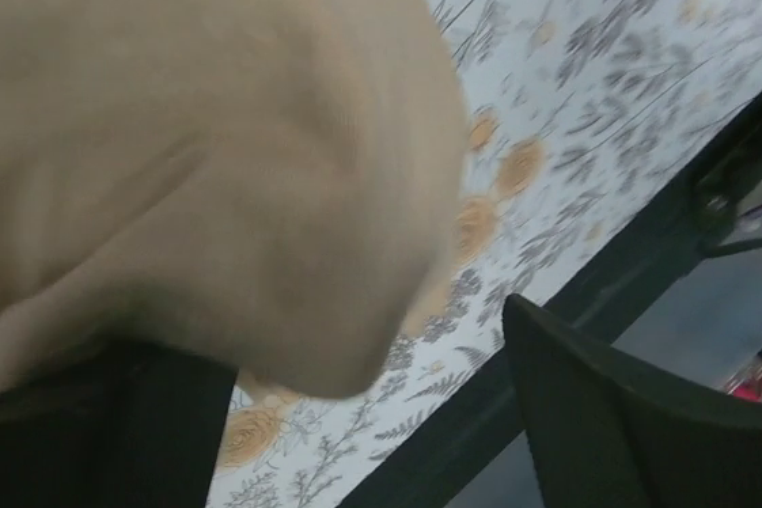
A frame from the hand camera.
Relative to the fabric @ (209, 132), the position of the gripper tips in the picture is lower.
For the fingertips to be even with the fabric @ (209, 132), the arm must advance 1.0 centimetres.
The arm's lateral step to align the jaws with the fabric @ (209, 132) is 3.5 centimetres to the left.
